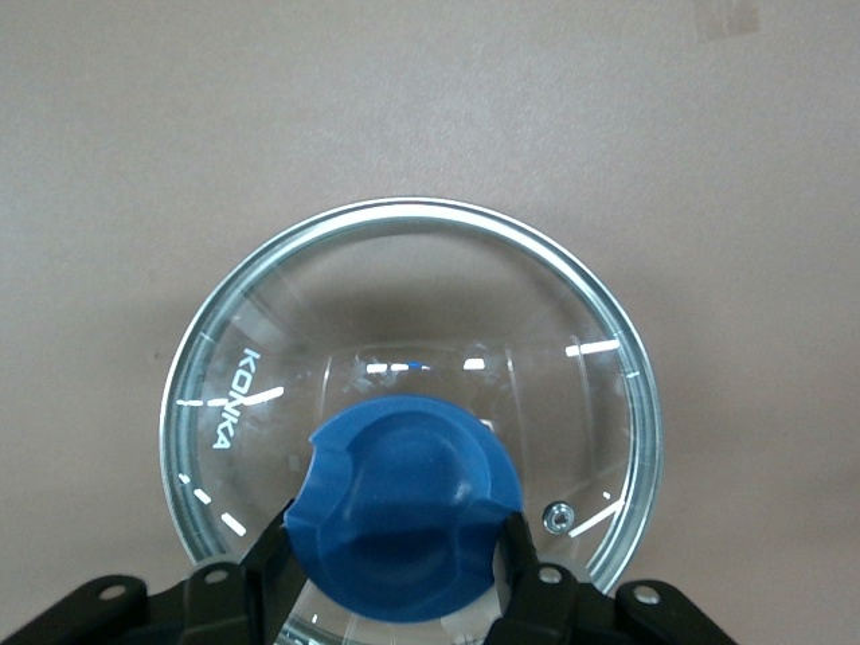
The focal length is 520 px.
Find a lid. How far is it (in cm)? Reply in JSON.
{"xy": [437, 298], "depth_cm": 18.4}
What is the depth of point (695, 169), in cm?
19.4
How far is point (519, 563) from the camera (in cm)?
12.1
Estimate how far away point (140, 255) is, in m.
0.195
